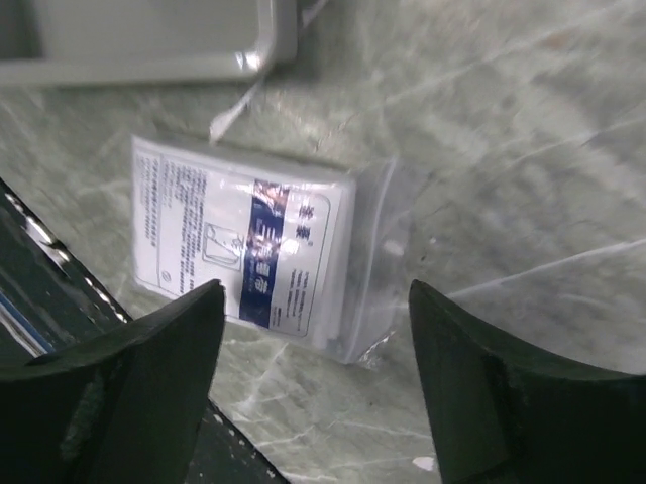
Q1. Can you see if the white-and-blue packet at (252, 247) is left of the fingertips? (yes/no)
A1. Yes.

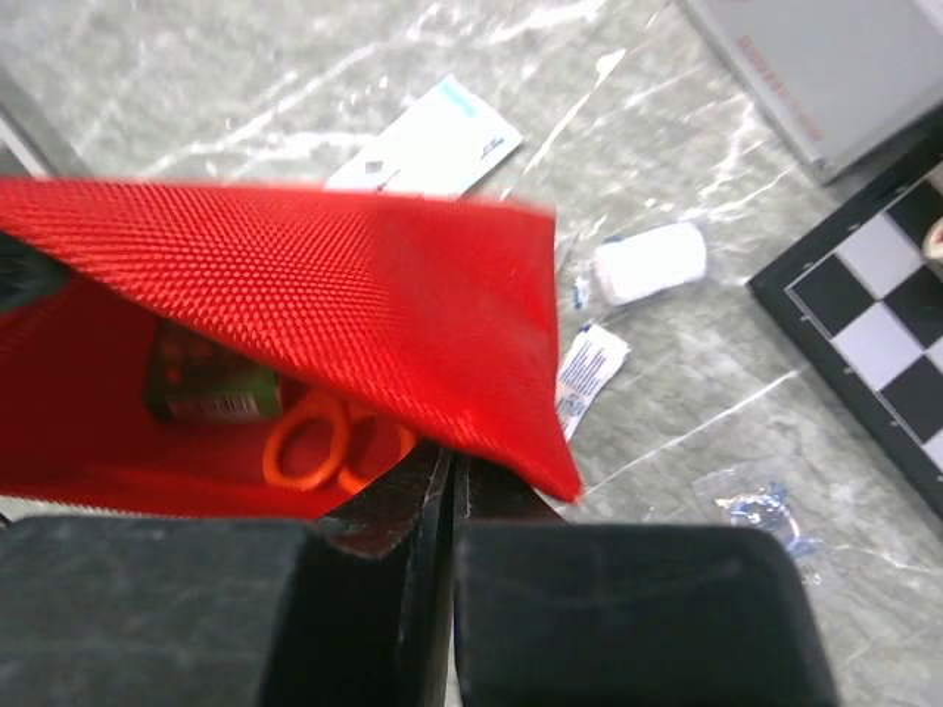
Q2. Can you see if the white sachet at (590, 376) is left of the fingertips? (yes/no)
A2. No.

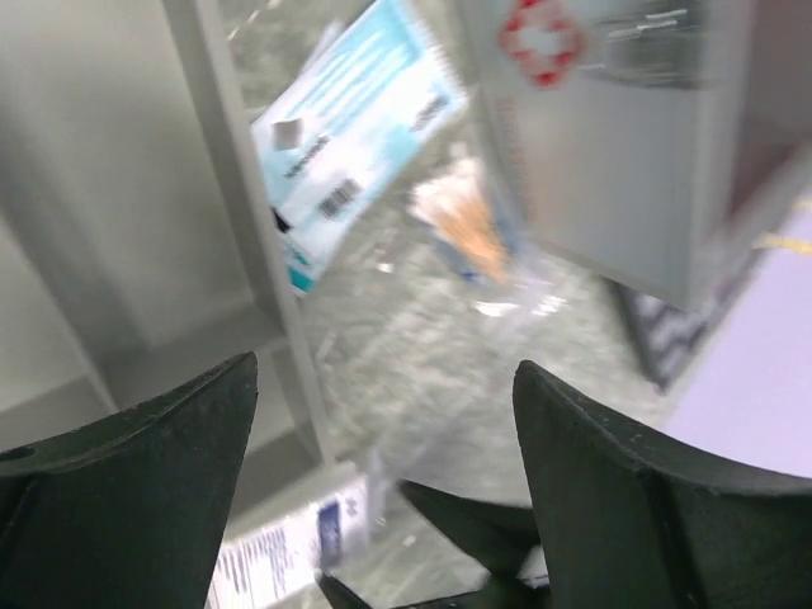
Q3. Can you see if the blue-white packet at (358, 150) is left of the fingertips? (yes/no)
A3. Yes.

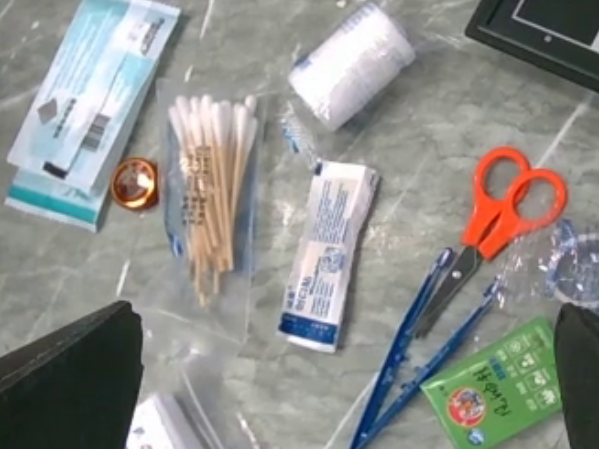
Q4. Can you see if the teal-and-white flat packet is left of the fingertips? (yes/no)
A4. Yes.

